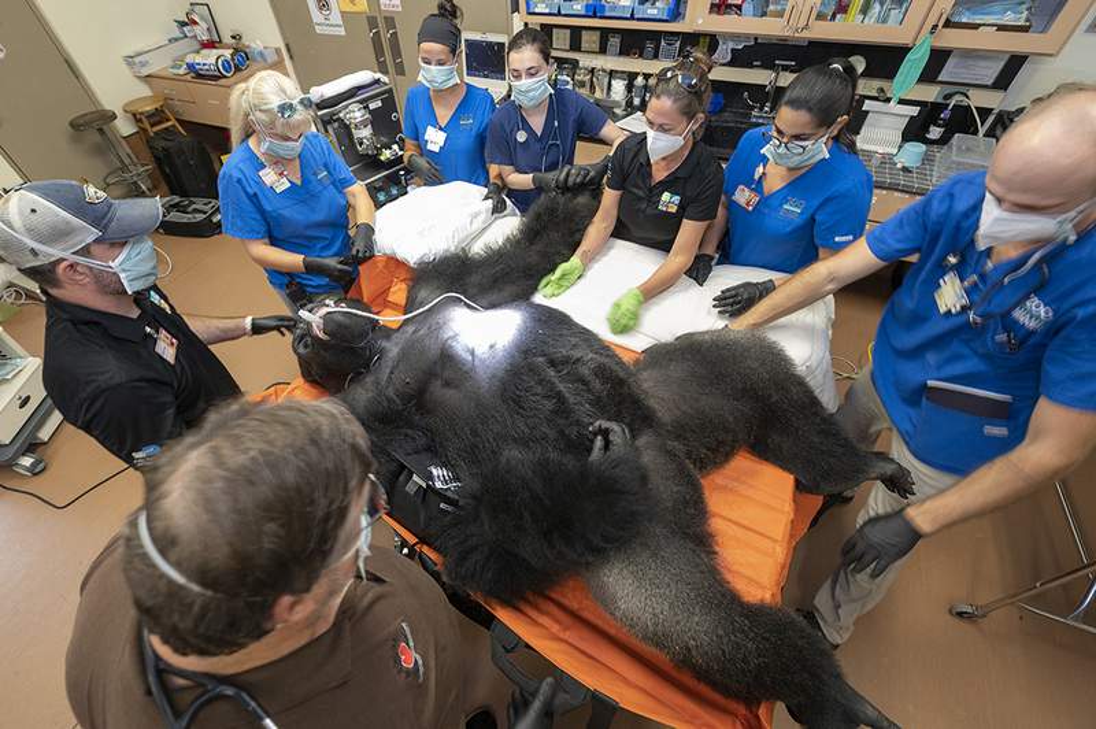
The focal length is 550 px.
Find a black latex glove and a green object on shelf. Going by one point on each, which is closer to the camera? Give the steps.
Black latex glove: at (880, 543), depth ≈ 99.7 cm
Green object on shelf: at (911, 69), depth ≈ 178.4 cm
Comparison: 99.7 < 178.4
Closer: black latex glove
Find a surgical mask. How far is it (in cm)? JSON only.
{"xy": [796, 156], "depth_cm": 123.9}
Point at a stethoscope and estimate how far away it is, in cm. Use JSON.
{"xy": [1004, 281], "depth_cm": 91.0}
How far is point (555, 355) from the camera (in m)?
1.129
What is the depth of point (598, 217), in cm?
151.5
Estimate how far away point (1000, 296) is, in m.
0.918
